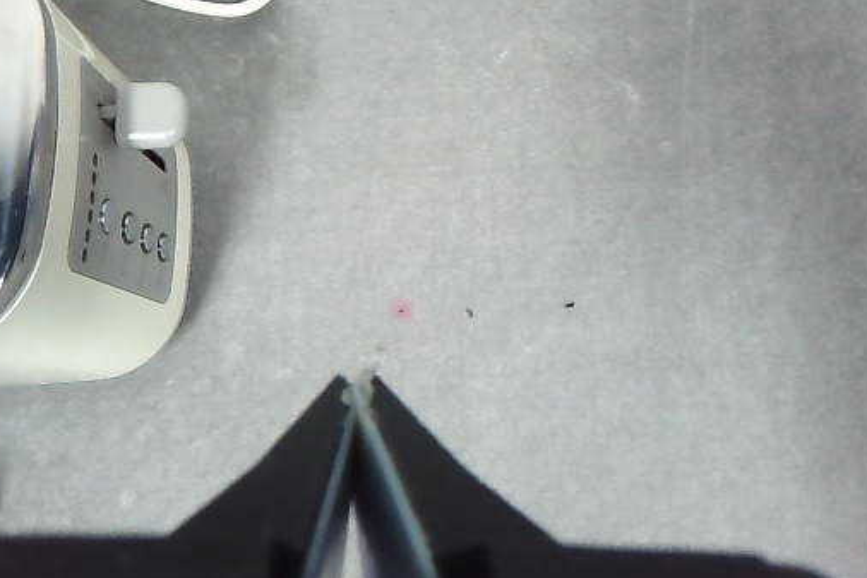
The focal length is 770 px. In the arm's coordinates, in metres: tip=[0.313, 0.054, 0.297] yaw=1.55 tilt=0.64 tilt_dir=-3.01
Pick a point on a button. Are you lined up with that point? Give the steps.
Button: at (149, 115)
Where the gripper would land if it went straight down: (424, 430)
Error right in the image ≈ -0.102 m
Error up in the image ≈ 0.116 m
Image right, in the arm's axes = (cos(yaw), sin(yaw)) = (cos(1.55), sin(1.55)) = (0.021, 1.000)
Image up, in the arm's axes = (-sin(yaw), cos(yaw)) = (-1.000, 0.021)
Move = error right × image right + error up × image up = -0.102 × (0.021, 1.000) + 0.116 × (-1.000, 0.021) = (-0.118, -0.100) m
Target = tip + move = (0.313, 0.054) + (-0.118, -0.100) = (0.195, -0.046) m
Distance to move = √((-0.118)² + (-0.100)²) = 0.155 m
Lined up (within 0.02 m)? 0.155 ≥ 0.02, so no
